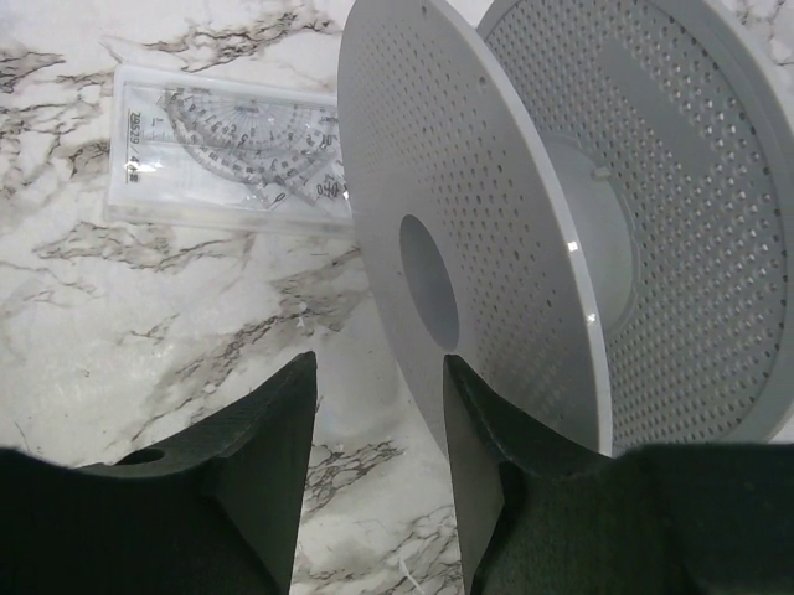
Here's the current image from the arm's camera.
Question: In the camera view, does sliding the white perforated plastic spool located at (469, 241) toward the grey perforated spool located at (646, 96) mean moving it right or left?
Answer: Right

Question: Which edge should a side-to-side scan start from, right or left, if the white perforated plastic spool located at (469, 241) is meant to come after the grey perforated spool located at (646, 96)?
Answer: Right

